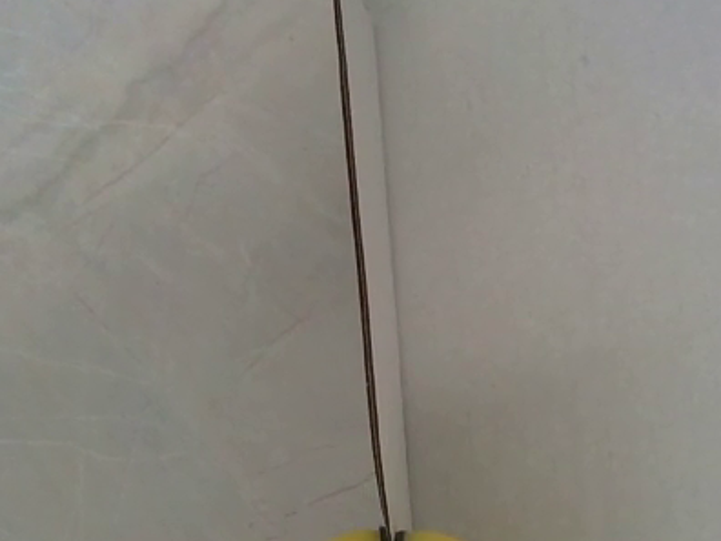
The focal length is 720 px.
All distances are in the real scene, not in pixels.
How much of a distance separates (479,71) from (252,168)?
0.05 metres

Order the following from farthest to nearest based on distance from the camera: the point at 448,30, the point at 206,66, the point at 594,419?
the point at 206,66
the point at 448,30
the point at 594,419

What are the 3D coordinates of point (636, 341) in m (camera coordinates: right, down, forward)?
(0.048, 0.012, 0.122)

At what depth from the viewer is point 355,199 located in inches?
5.20

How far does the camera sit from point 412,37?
14.8 centimetres

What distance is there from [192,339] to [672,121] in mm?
106

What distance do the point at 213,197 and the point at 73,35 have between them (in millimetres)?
63

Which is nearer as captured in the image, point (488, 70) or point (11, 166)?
point (488, 70)

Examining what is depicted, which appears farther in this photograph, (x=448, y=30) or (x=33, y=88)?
(x=33, y=88)

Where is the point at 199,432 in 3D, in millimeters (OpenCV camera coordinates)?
(-34, 35, 153)

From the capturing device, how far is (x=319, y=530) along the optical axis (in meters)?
0.14

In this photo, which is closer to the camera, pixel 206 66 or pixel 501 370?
pixel 501 370

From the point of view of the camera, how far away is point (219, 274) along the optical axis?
0.16 metres

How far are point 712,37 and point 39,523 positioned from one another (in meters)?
0.17

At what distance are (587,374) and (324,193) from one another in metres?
0.07

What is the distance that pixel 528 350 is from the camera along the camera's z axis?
0.419ft

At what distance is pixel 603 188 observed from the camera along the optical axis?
0.13 m

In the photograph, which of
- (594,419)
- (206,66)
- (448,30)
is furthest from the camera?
(206,66)

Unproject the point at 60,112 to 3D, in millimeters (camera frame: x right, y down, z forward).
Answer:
(-74, -39, 183)

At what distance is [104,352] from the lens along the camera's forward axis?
0.541 ft

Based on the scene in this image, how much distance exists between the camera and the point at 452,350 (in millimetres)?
132

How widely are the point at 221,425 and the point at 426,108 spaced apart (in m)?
0.08

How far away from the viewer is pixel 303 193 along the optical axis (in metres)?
0.15
